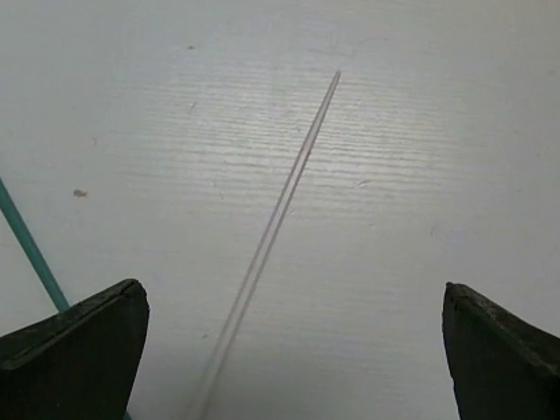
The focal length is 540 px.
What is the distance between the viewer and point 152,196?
0.983 feet

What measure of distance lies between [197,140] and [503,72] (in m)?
0.18

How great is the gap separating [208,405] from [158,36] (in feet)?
0.68

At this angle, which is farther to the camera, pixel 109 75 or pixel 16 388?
pixel 109 75

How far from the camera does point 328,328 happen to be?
0.30m

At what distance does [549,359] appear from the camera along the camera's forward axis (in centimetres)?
8.6

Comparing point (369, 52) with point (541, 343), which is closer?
point (541, 343)

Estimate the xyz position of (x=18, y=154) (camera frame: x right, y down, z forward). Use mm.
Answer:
(-142, -30, 298)

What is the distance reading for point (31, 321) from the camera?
0.29m

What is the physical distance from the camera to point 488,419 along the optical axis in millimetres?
105

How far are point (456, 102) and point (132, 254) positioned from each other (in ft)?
0.67

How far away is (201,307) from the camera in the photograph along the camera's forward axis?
0.974ft

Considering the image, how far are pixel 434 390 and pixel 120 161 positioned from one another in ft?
0.72

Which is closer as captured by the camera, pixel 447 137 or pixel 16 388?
pixel 16 388

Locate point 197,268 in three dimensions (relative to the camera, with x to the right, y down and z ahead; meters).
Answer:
(-0.045, 0.033, 0.298)

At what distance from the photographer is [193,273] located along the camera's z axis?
0.977 ft

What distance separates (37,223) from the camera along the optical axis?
11.67 inches

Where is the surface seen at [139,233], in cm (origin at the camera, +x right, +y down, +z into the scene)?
(-7.7, 1.3, 29.8)

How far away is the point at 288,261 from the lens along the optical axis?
0.30m

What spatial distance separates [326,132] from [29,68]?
6.58 inches

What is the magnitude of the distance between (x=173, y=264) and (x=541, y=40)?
255 millimetres
